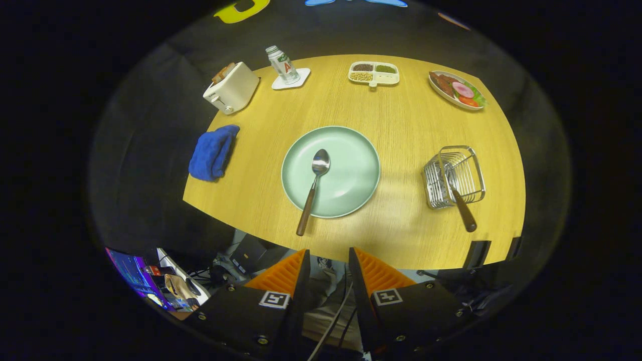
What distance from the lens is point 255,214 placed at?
376 millimetres

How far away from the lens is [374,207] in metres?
0.308

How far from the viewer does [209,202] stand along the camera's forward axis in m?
0.439

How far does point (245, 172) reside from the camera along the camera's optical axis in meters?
0.419

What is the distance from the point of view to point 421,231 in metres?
0.269

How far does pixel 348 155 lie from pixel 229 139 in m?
0.366

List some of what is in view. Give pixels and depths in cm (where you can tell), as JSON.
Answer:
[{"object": "wooden table", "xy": [401, 130], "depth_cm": 33.0}, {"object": "fork", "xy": [461, 203]}, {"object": "spoon", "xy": [313, 188], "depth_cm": 32.6}, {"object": "wire cutlery holder", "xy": [454, 175]}, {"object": "blue cloth", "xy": [213, 153], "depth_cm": 39.2}, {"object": "food plate", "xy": [456, 90]}]

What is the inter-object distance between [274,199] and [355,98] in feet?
1.235

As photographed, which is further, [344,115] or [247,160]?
[247,160]

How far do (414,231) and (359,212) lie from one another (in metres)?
0.120

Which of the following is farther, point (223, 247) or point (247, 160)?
point (223, 247)

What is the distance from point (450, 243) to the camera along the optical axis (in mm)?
241

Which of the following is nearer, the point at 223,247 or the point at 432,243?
the point at 432,243

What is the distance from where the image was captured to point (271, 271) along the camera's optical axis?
3.90 inches

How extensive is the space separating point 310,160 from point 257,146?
0.189 meters

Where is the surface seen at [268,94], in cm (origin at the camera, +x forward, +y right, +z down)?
(50.5, -21.6, -40.4)

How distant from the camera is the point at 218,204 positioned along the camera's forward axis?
0.423 m

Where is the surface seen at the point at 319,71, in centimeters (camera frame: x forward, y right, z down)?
(47.5, -2.1, -50.4)
